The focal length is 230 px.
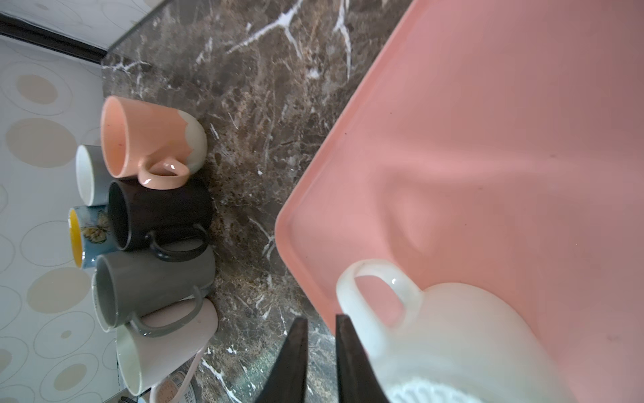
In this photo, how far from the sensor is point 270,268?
0.269 metres

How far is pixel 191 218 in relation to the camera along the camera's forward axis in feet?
0.999

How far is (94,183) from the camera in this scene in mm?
296

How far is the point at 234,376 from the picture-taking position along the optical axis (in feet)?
1.084

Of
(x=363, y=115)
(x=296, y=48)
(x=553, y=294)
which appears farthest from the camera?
(x=296, y=48)

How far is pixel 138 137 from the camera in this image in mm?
246

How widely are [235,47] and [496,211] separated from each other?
309mm

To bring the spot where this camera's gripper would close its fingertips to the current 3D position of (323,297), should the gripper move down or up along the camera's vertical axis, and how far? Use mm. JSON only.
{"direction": "down", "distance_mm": 40}

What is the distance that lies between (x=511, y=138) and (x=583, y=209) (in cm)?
5.1

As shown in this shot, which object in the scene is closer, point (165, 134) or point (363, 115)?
point (363, 115)

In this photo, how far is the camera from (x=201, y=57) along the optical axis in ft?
1.029

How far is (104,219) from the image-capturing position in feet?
1.049

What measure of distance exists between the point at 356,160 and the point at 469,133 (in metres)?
0.082

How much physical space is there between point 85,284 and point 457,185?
0.879 meters

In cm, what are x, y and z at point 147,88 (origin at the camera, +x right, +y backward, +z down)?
(-32.3, -41.6, -19.3)

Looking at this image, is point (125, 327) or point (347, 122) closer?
point (347, 122)

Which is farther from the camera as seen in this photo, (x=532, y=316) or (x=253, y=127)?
(x=253, y=127)

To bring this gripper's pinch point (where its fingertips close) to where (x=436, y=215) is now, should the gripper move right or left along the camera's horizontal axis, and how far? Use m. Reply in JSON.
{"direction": "right", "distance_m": 0.084}

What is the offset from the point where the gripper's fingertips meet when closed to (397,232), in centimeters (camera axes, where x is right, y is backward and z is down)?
(6.1, -8.5, -2.6)

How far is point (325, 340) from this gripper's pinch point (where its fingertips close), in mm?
161

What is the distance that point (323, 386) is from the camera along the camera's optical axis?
23.7cm

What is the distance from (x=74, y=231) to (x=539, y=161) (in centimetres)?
54.4

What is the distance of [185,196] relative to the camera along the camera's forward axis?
30.2 centimetres

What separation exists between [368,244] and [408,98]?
11.3cm

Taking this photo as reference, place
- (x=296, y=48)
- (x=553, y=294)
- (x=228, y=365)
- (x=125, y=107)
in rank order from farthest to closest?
(x=228, y=365)
(x=125, y=107)
(x=296, y=48)
(x=553, y=294)

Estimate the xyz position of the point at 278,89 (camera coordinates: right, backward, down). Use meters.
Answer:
(-0.046, -0.241, -0.110)

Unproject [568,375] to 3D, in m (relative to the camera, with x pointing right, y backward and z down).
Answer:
(0.144, -0.131, 0.096)
